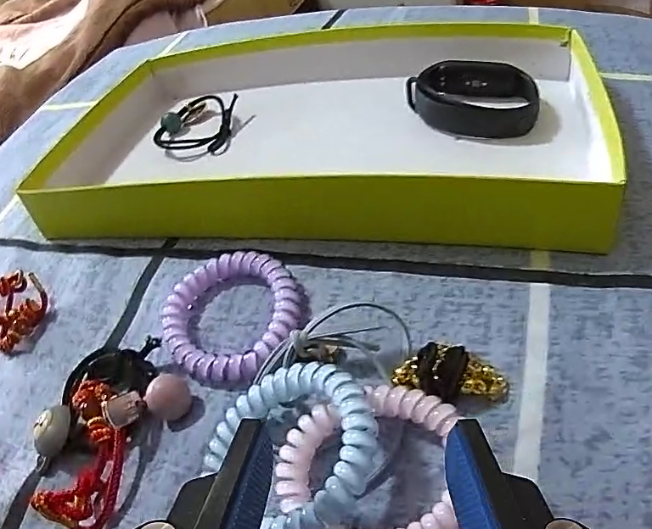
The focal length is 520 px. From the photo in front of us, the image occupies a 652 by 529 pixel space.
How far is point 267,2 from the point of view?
45.44 inches

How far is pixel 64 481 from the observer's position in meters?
0.149

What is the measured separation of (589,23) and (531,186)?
0.813 feet

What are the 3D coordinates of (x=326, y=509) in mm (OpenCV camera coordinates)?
(0, 59, 116)

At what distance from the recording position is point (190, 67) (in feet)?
1.074

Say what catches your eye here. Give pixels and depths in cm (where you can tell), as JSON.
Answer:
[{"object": "green tray", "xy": [325, 214], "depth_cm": 19.3}, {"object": "pink coil tie", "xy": [389, 486]}, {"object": "blue coil tie", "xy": [312, 452]}, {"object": "small red knot bracelet", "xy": [15, 309]}, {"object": "gold chain", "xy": [452, 375]}, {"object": "black cord bracelet", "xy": [195, 127]}]

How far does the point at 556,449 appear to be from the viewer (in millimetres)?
128

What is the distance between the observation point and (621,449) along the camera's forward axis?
0.122 m

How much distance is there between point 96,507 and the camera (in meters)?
0.139

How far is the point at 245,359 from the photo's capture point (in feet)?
0.541

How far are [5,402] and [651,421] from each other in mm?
235

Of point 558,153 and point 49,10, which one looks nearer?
point 558,153

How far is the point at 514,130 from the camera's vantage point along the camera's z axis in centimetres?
22.4

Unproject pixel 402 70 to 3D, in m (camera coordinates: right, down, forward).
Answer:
(0.044, -0.114, 0.290)

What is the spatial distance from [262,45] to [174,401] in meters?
0.234

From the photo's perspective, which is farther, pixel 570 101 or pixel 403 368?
pixel 570 101

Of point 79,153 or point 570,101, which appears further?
point 79,153
